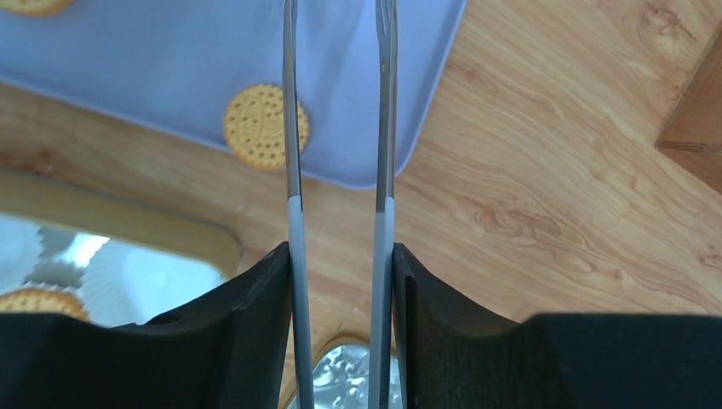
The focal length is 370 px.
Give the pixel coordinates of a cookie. (260, 126)
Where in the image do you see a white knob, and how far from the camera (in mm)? No white knob in this image
